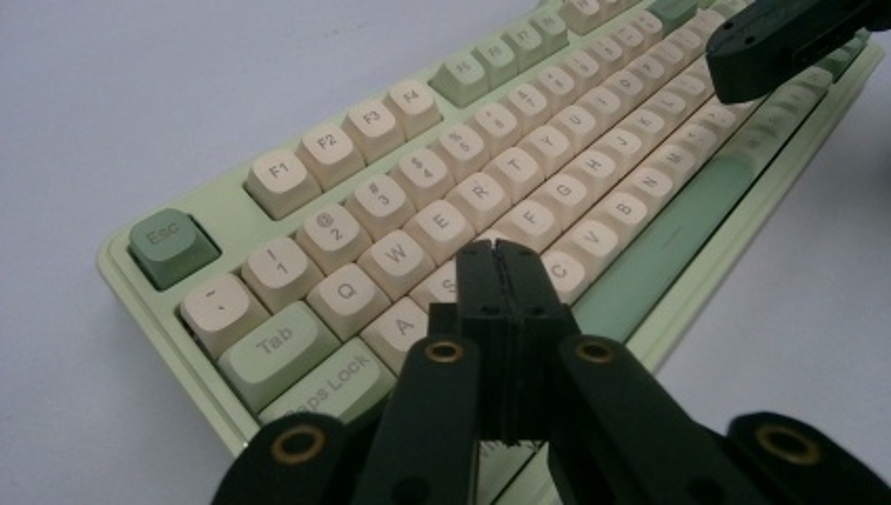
Teleop here, how wide is the green Esc key so I can set the jaws? Reply in plain English.
The physical width of the green Esc key comes out to 1.9 cm.
how far away is the keyboard at [557, 144] from the green Esc key at [171, 247]
Reply in plain English.
Going straight from the green Esc key at [171, 247] to the keyboard at [557, 144] covers 13.4 cm.
At what distance from the camera does the green Esc key appear? Reply in plain English.
The green Esc key sits 12.7 cm from the camera.
